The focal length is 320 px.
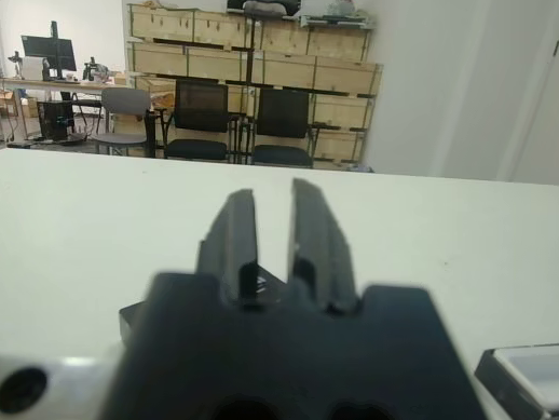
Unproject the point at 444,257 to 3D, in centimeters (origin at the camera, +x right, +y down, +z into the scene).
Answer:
(18.3, 5.3, 35.9)

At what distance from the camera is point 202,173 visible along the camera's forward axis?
1.956ft

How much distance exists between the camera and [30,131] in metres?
3.211

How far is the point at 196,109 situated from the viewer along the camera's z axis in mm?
2318

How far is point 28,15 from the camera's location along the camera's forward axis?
3.041 m

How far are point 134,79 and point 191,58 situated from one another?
0.494 metres

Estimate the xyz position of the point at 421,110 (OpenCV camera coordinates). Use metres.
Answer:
(1.016, -0.711, 2.341)

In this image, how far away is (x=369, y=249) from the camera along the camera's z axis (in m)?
0.360

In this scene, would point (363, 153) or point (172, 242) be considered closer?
point (172, 242)

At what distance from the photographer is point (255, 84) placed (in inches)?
98.46

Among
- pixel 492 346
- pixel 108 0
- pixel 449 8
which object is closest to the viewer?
pixel 492 346

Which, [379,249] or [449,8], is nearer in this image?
[379,249]

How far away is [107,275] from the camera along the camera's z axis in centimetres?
26.9

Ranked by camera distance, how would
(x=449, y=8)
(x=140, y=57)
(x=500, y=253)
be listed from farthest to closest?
(x=140, y=57) → (x=449, y=8) → (x=500, y=253)

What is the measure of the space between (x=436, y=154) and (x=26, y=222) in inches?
99.01

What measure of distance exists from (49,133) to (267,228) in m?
3.601

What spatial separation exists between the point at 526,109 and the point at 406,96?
74.5cm

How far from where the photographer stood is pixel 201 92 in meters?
2.309

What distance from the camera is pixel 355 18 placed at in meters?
2.460

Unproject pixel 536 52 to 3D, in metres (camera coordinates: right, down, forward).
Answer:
(1.607, -0.984, 2.033)

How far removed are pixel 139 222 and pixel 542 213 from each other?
63.1 centimetres

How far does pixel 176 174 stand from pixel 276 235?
28.9 cm

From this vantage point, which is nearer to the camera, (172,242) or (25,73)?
(172,242)
